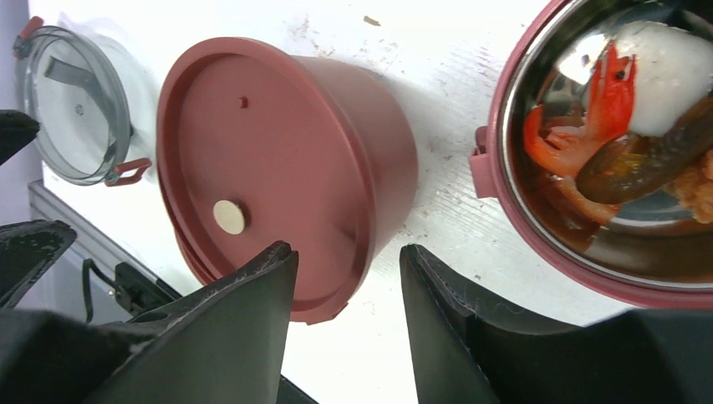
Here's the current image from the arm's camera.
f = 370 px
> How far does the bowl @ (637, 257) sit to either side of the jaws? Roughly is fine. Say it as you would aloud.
fourteen centimetres right
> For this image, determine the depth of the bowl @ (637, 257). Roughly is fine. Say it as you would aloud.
eighteen centimetres
